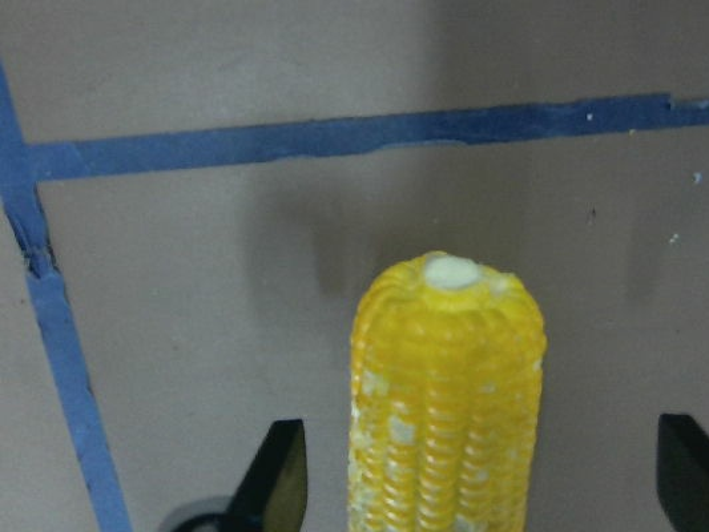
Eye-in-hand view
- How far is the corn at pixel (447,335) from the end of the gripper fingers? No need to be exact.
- ~4 cm
